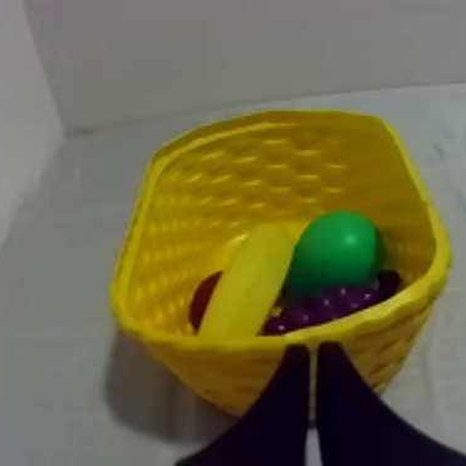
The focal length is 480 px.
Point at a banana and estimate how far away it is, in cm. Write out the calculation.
Position in the image: (248, 284)
Edge pixels: (226, 269), (279, 291)
Span in the image = √((279 - 226)² + (291 - 269)²) = 57 px
True span ≈ 3.8 cm
Distance = focal length · true span / span in the image = 480 · 3.8 / 57 = 32.0 cm
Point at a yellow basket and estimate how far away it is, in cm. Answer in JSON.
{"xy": [387, 342], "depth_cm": 23.5}
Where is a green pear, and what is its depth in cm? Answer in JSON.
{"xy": [334, 252], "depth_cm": 32.2}
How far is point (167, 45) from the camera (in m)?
0.597
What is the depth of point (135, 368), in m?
0.339
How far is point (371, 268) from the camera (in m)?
0.330
